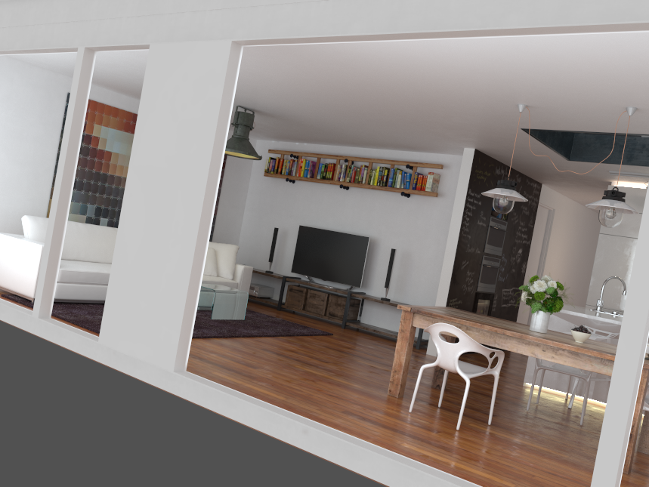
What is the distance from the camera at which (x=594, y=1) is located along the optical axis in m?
2.97

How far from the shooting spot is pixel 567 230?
11.3 metres

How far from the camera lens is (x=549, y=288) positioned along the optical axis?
5067mm

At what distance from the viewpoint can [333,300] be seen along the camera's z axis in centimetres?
921

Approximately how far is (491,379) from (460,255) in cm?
163

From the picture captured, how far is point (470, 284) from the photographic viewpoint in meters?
8.40

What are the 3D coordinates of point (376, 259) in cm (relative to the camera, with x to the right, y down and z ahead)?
(71, 22, 920)

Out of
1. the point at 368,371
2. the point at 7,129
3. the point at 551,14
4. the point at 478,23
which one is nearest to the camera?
the point at 551,14

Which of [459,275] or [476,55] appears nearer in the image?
[476,55]

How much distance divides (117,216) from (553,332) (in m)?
5.80

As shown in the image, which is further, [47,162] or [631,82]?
[47,162]

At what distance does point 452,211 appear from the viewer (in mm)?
8617

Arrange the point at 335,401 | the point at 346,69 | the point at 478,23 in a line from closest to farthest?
the point at 478,23
the point at 335,401
the point at 346,69

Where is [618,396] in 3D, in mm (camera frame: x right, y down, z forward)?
(1168, 607, 2668)

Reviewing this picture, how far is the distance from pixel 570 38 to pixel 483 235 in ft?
16.0

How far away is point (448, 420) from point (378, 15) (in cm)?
290

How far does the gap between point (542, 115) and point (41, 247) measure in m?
4.80

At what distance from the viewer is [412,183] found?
8827 mm

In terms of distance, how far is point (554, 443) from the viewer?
4.80 m

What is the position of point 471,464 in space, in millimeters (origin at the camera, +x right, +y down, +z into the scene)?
(861, 1301, 3932)

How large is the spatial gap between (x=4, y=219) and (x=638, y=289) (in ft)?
22.9

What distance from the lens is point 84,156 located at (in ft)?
27.2

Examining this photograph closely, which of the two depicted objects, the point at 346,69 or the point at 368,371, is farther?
the point at 368,371
